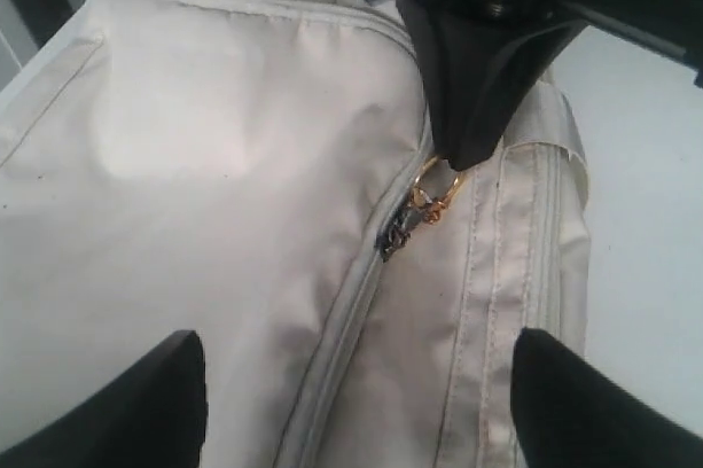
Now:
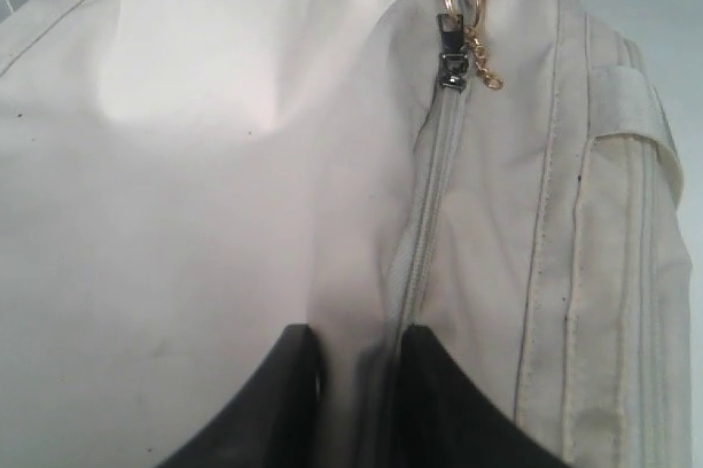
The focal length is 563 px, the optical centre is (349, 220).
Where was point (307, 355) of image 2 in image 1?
on the gripper
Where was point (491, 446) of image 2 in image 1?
on the gripper
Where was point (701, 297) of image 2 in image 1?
[643, 253]
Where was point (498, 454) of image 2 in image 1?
on the gripper
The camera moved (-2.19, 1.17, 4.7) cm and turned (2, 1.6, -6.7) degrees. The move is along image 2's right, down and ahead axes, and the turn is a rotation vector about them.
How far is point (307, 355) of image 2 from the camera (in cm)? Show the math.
In image 1: it moves with the camera, so can't triangulate
Depth by eye: about 10.5 cm
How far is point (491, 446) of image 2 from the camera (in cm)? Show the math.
In image 1: it moves with the camera, so can't triangulate
Depth by eye: about 7.4 cm
